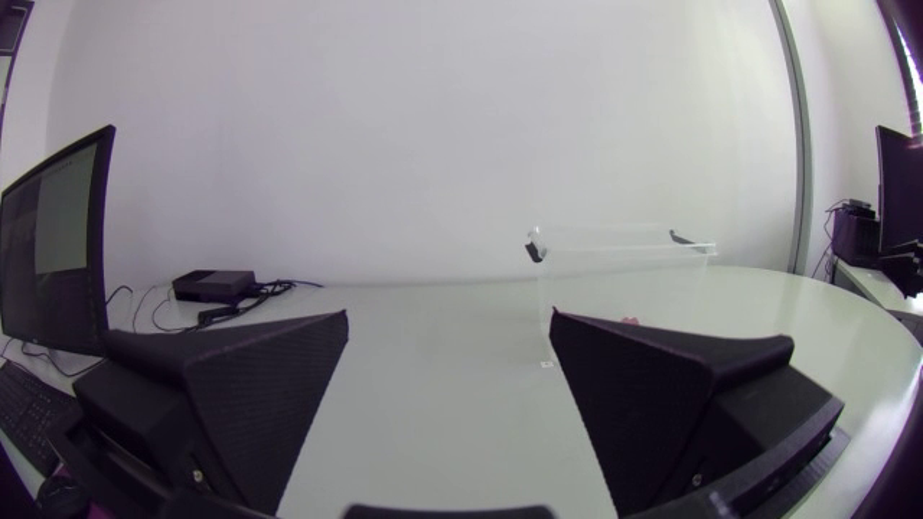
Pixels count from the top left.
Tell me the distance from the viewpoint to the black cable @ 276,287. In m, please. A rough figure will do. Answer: 0.76
